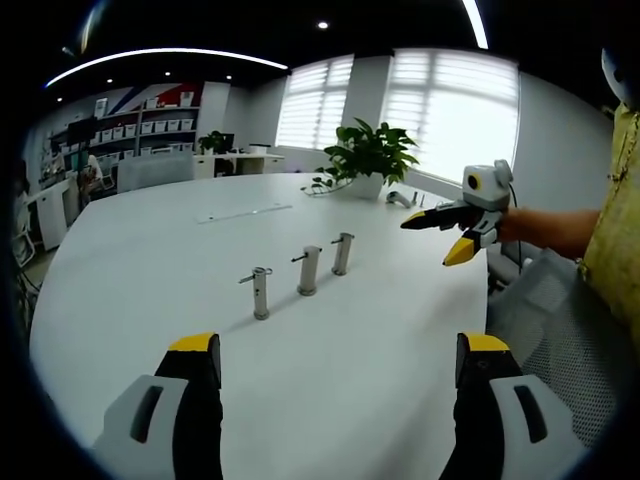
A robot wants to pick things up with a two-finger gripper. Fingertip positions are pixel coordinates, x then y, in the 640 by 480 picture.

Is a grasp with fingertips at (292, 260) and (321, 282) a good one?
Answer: Yes

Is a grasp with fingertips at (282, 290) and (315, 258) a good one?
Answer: Yes

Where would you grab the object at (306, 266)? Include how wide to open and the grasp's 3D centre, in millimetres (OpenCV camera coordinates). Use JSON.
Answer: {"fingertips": [[289, 269], [326, 271]], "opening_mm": 48, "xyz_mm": [-34, 34, 266]}

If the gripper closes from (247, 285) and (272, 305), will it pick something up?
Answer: Yes

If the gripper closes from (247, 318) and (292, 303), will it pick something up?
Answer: No

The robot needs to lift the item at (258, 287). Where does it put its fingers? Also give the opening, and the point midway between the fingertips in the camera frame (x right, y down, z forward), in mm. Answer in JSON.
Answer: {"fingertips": [[250, 282], [272, 306]], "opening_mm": 47, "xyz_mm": [-79, 54, 211]}

